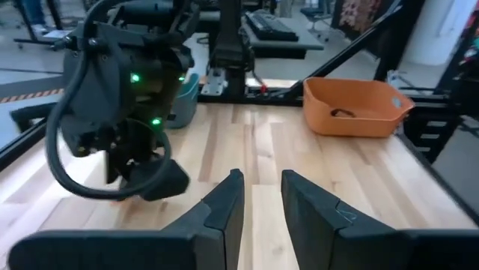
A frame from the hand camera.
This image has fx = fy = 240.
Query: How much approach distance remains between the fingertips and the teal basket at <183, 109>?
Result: Approx. 381 mm.
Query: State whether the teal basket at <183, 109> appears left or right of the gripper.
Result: Left.
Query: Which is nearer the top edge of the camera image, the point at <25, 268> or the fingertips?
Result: The fingertips.
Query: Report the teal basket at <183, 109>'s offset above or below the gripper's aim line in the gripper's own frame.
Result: 59 mm down.
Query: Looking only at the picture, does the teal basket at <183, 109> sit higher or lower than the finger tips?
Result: Higher.
